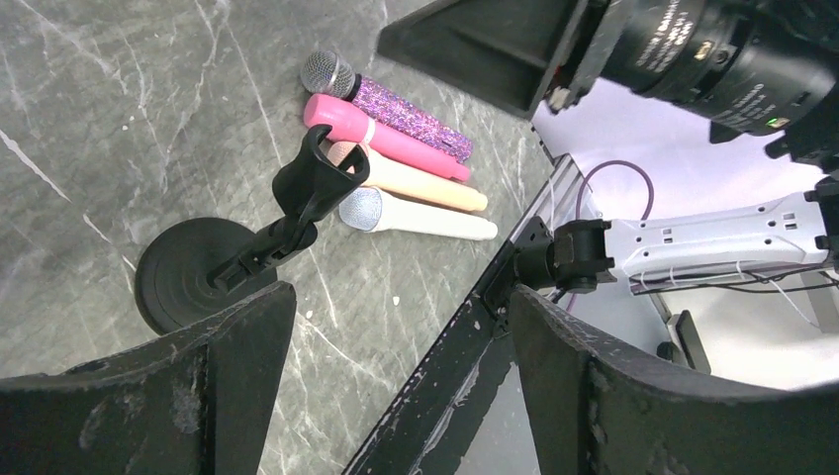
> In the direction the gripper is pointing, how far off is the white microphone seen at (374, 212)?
About 22.0 cm
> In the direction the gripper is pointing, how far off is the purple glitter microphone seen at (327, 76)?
About 32.9 cm
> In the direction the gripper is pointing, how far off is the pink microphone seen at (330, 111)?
About 30.0 cm
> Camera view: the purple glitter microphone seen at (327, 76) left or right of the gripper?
Left
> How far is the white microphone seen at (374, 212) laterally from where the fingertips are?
Left: 4.1 cm
